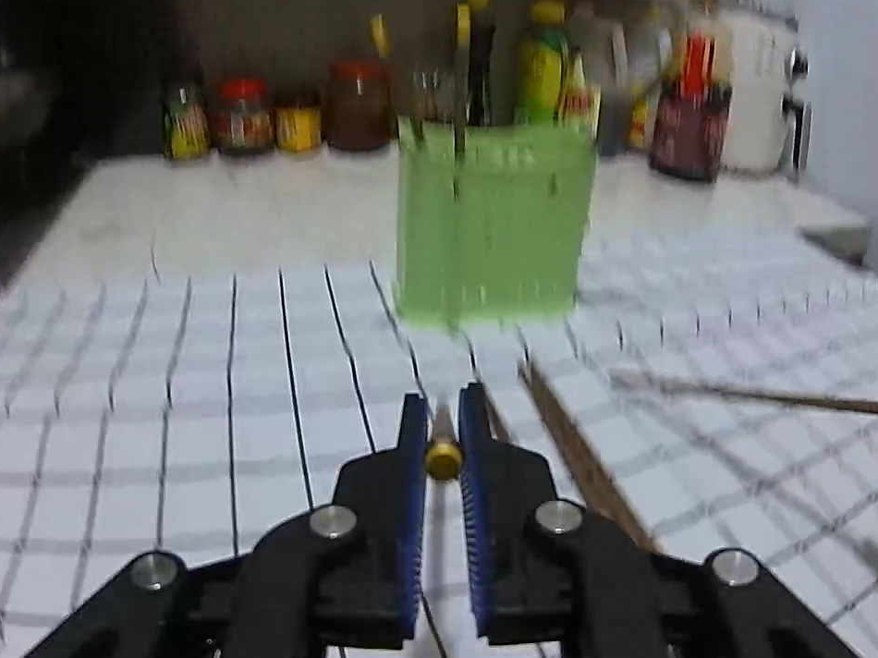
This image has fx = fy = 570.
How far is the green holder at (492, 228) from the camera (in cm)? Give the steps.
True size ≈ 13.8 cm
Edge pixels: (398, 222), (585, 230)
Size in the image = √((585 − 398)² + (230 − 222)²) = 187 px
Distance = focal length × true size ÷ size in the image = 570 × 13.8 ÷ 187 = 42.1 cm
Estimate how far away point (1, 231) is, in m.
0.502
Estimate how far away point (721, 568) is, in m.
0.064
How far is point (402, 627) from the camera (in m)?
0.065
